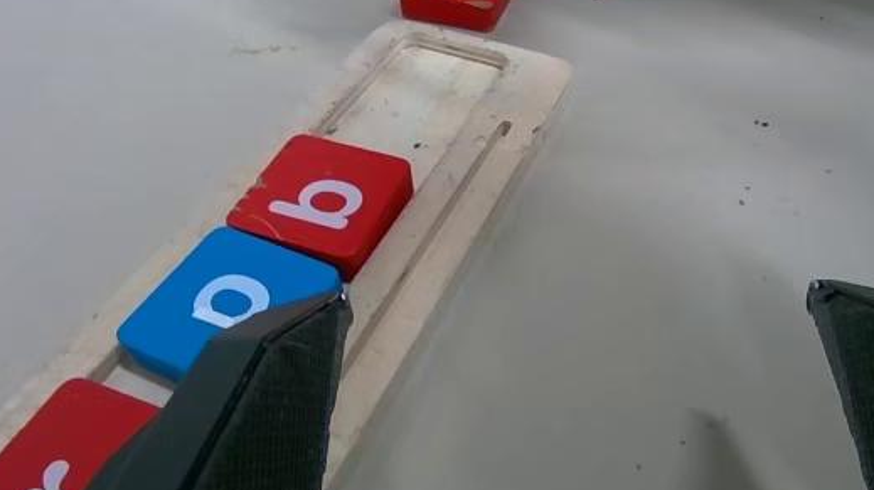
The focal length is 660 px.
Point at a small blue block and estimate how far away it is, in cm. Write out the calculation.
Pixel: (238, 273)
Endpoints: (123, 346), (294, 250)
Apparent size = √((294 − 123)² + (346 − 250)²) = 196 px
Physical size ≈ 3.5 cm
Depth = focal length × physical size ÷ apparent size = 660 × 3.5 ÷ 196 = 11.8 cm
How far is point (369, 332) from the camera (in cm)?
13.1
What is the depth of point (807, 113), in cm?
18.4
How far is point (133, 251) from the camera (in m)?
0.145
